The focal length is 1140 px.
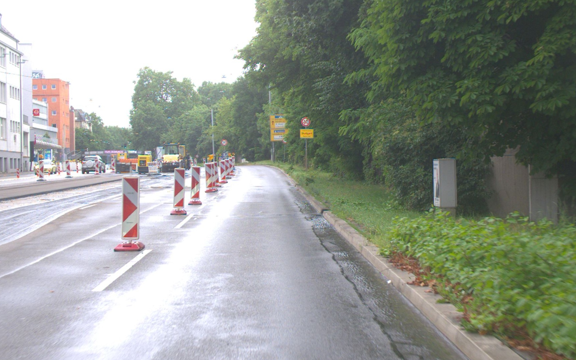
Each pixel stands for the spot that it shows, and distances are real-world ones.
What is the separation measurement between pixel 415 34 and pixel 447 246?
34.0ft

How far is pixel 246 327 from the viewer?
34.3 ft

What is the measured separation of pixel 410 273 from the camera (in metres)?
13.8

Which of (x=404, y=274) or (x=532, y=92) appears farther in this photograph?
(x=532, y=92)

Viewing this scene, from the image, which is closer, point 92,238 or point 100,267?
point 100,267

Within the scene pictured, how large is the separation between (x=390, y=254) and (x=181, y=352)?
765 cm

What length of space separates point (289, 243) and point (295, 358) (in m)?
11.1

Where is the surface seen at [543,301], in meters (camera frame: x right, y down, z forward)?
(1.89, 0.89, 8.42)

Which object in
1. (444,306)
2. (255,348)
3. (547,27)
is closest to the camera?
(255,348)

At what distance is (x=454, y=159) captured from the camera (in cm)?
2552

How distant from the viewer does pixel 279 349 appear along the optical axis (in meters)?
9.19

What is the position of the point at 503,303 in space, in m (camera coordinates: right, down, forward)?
(1.72, 0.98, 9.10)

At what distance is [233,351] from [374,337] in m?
1.50

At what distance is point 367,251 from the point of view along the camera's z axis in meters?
18.4

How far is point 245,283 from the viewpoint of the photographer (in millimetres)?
13759

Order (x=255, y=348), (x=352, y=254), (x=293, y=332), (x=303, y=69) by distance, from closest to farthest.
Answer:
(x=255, y=348) < (x=293, y=332) < (x=352, y=254) < (x=303, y=69)

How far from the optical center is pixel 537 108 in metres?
21.5

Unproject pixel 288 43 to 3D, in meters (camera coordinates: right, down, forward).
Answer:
(0.01, -6.32, 53.27)

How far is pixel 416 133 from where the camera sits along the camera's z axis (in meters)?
27.2

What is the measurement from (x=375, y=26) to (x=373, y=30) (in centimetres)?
12

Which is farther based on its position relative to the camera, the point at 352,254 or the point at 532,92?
the point at 532,92

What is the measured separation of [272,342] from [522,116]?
532 inches

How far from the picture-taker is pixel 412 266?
14.2 meters
